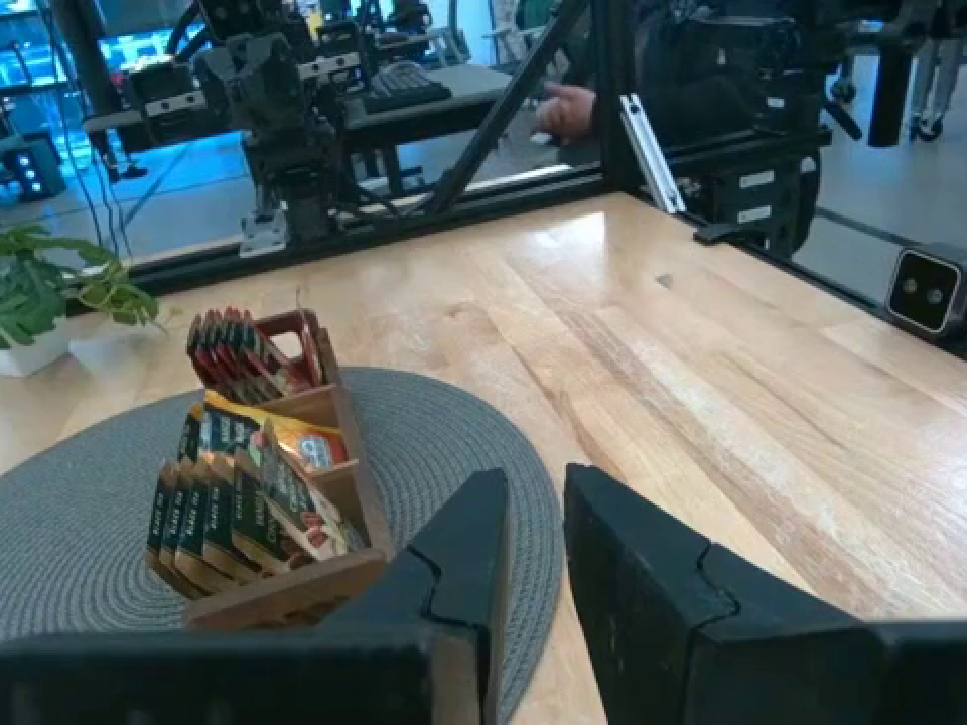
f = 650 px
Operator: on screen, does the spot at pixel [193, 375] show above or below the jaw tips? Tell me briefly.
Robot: The spot at pixel [193, 375] appears above the jaw tips in the image.
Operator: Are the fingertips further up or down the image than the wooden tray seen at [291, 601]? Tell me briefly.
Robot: The fingertips are further up in the image.
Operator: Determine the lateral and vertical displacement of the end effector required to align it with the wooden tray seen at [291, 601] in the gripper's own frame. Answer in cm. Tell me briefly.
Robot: The gripper should go 7.4 cm left and 10.1 cm down.
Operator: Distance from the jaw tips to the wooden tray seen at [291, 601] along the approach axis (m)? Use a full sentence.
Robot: Along the tool axis, the wooden tray seen at [291, 601] sits beyond the tool tip by 0.093 m.
